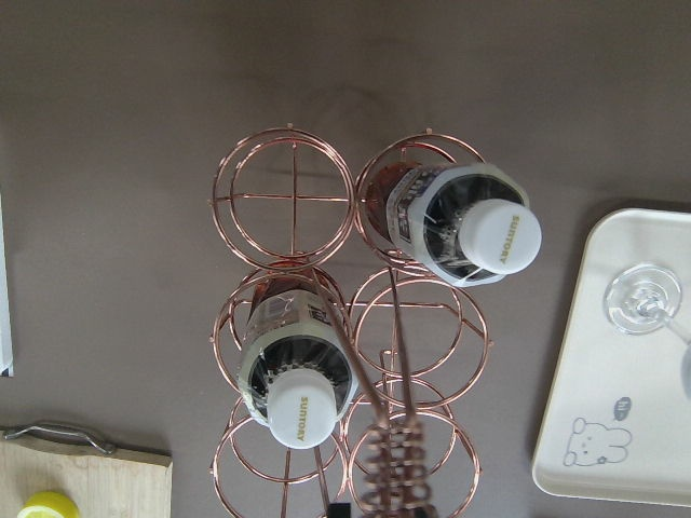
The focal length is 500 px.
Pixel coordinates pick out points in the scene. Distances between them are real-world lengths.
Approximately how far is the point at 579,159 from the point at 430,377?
21.8cm

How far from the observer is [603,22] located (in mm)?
355

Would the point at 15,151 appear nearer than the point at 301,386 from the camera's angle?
No

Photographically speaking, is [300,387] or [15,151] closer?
[300,387]

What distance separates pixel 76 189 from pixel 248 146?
15.3 centimetres

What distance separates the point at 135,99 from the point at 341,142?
0.166 meters

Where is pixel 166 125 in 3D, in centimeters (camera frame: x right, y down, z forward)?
(-14.2, -10.8, 39.9)

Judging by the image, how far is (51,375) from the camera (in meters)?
0.472

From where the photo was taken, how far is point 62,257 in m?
0.437

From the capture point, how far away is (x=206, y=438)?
481mm

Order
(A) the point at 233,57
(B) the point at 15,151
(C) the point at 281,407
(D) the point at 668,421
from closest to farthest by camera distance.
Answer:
(C) the point at 281,407 → (A) the point at 233,57 → (B) the point at 15,151 → (D) the point at 668,421

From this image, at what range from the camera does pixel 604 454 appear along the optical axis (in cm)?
45.5

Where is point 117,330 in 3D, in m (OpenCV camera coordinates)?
(-0.207, 0.062, 0.454)

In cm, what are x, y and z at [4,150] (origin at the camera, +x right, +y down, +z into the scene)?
(-28.2, -9.2, 41.3)

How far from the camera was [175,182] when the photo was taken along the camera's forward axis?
412 mm

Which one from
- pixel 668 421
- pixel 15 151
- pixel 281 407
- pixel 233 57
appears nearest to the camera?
pixel 281 407

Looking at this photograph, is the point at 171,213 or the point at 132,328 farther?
the point at 132,328

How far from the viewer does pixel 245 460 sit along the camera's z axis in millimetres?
481

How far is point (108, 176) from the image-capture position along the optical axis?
1.357 ft

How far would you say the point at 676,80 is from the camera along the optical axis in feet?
1.190

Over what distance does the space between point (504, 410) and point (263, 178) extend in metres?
0.293

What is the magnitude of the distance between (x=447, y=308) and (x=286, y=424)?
0.237m

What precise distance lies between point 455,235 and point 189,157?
26.3 centimetres
